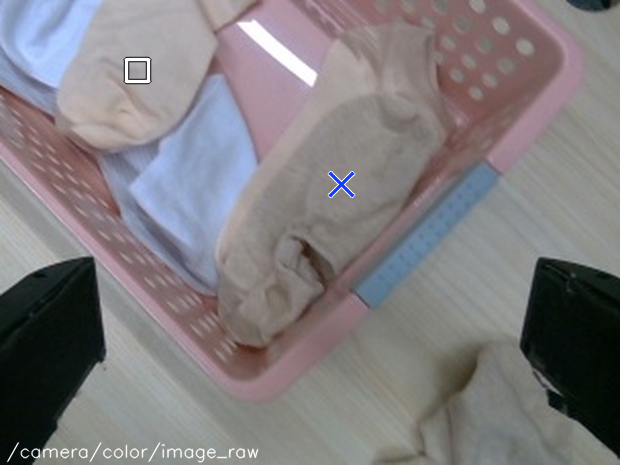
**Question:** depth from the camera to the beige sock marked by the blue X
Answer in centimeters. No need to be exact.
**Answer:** 24 centimeters

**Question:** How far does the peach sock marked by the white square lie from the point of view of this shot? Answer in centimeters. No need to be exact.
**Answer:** 25 centimeters

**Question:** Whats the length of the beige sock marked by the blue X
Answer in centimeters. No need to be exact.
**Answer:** 20 centimeters

